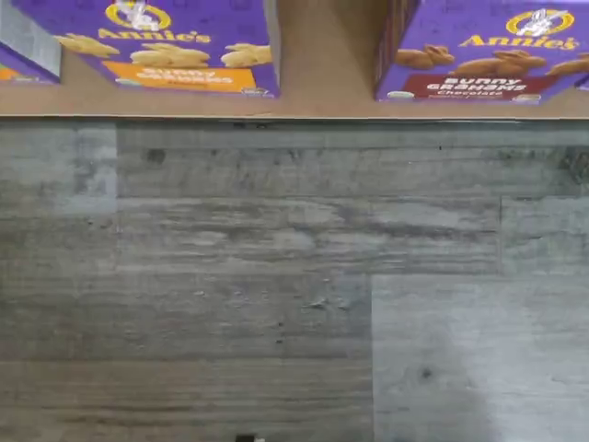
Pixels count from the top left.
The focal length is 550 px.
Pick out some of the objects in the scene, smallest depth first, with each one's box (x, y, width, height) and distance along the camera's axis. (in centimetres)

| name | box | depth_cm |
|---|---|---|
| purple cracker box | [376, 0, 213, 104] | 34.2 |
| purple cracker box | [12, 0, 269, 98] | 34.5 |
| purple cracker box | [0, 0, 62, 84] | 41.8 |

